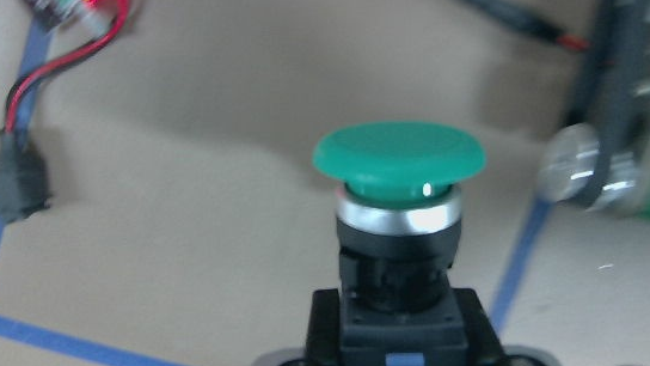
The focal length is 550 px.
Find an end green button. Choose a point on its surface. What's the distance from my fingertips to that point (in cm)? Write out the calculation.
Where the fingertips would meet: at (392, 323), depth ≈ 16.0 cm
End green button: at (390, 163), depth ≈ 12.4 cm
Forward = object depth - fingertip depth = 12.4 - 16.0 = -3.6 cm
Right of the fingertips ≈ -0.3 cm
Down from the fingertips ≈ -4.9 cm
Total distance = √(forward² + right² + down²) = √((-3.6)² + (-0.3)² + (-4.9)²) = 6.1 cm
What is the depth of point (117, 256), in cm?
25.6
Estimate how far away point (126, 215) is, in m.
0.254
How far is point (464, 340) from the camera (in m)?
0.126
